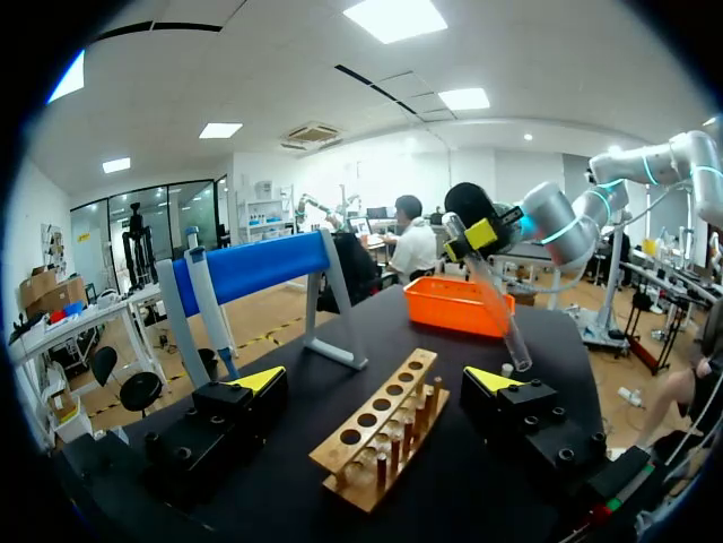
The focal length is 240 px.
Question: Pixel (246, 112) — depth? In metres, please.
Answer: Approximately 2.28 m

Question: How far off is pixel (421, 385) from whoever took this picture? In metres, please.
Answer: Approximately 0.36 m

Question: Pixel (436, 177) and pixel (477, 458): which of them is farther from the lens?
Answer: Pixel (436, 177)

Question: Less than 9 m between the lens and pixel (310, 178)? (Y/N)
Answer: Y

Question: Which is the more faraway one, pixel (420, 329) or pixel (374, 278)?
Answer: Pixel (374, 278)

Question: Pixel (310, 178) is how far from pixel (246, 112)? In metres, please.
Answer: Approximately 2.97 m

